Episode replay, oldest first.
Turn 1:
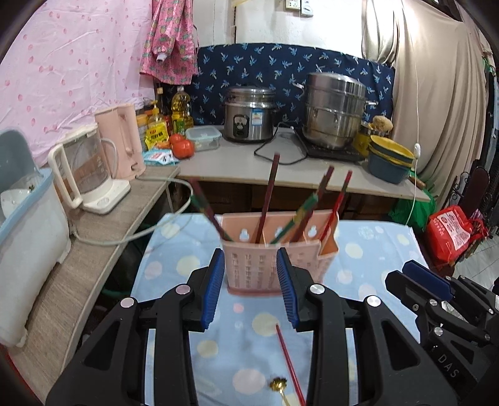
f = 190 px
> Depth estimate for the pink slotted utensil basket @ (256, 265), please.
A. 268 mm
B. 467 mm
A
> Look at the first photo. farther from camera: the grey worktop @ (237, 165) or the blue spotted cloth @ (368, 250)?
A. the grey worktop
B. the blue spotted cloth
A
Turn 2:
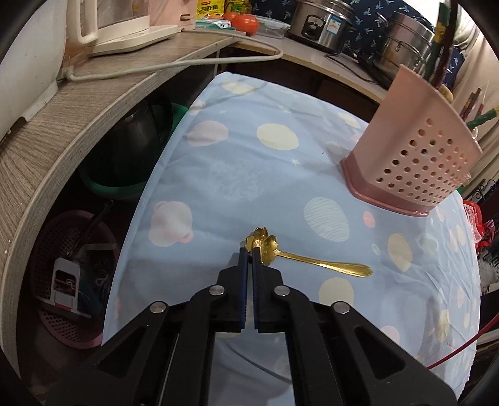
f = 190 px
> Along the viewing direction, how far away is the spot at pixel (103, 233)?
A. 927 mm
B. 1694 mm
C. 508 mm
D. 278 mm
D
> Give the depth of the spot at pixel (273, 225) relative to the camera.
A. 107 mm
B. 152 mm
B
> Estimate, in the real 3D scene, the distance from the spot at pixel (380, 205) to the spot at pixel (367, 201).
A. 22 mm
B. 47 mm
A
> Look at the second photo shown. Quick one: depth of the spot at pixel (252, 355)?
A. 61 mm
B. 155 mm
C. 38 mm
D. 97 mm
D
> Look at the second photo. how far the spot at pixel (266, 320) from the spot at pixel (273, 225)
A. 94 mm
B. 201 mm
A
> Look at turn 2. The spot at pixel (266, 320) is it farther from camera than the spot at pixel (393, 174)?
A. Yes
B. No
B
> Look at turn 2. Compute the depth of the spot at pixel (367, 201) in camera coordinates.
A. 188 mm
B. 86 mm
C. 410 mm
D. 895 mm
A
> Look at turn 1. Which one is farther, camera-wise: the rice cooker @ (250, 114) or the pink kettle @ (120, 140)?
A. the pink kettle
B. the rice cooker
B
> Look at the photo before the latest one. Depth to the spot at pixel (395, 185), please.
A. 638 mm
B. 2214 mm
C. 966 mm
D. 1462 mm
A
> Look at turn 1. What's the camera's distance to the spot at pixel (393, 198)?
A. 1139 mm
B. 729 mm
B
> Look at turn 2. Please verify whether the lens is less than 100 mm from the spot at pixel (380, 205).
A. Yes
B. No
B
